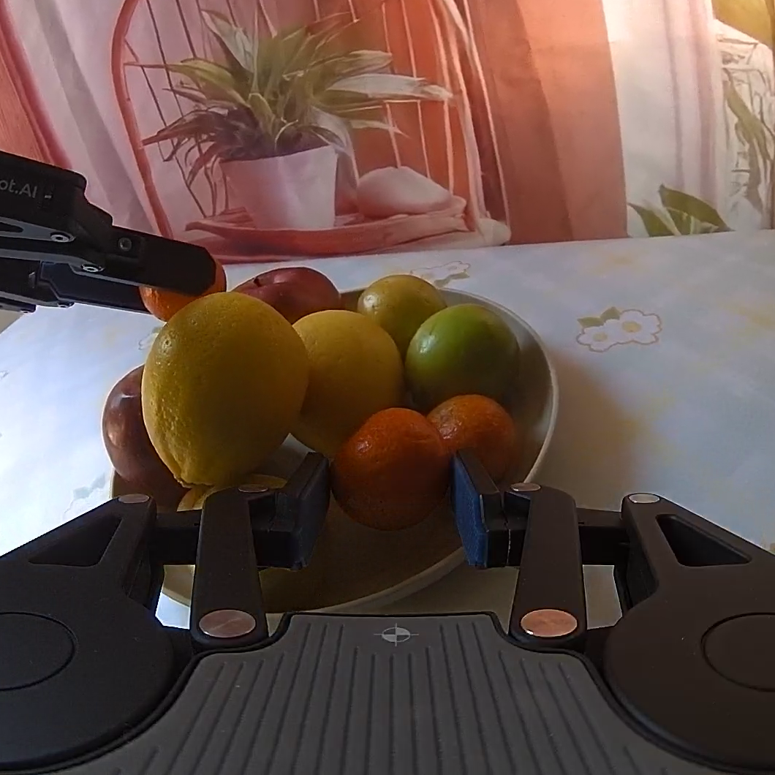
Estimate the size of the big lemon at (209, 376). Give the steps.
Real size ≈ 5.3 cm
Edges: (162, 327), (277, 447)
Size in the image = √((277 - 162)² + (447 - 327)²) = 166 px
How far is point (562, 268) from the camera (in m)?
0.335
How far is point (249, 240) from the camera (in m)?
0.605
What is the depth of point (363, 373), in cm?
20.5
